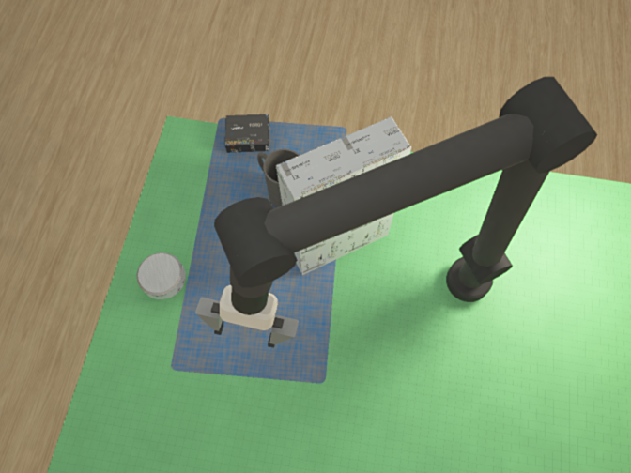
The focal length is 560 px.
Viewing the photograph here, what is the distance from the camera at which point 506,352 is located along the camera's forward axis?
101.3cm

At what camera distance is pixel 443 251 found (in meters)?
1.093

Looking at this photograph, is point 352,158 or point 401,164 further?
point 352,158

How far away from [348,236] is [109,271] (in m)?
1.175

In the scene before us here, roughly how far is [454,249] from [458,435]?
0.348 metres

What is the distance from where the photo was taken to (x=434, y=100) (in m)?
2.156

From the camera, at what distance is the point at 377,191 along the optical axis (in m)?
0.535

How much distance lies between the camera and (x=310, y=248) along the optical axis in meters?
0.972

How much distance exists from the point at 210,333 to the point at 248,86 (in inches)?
54.73

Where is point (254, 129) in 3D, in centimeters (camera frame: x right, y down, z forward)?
(-12.7, -22.6, 117.5)

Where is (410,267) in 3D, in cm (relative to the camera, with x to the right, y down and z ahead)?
(18.5, 6.1, 108.0)

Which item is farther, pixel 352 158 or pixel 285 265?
pixel 352 158

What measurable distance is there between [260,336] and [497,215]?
503mm

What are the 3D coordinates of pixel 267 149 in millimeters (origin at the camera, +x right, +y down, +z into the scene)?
(-102, -183, 1180)

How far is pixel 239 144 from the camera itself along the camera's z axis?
116.1cm

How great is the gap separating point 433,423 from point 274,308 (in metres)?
0.460

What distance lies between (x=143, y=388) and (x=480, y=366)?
1.983 ft

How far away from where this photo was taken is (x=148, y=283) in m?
1.039

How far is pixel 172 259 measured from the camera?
105.7cm

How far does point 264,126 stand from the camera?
46.37 inches
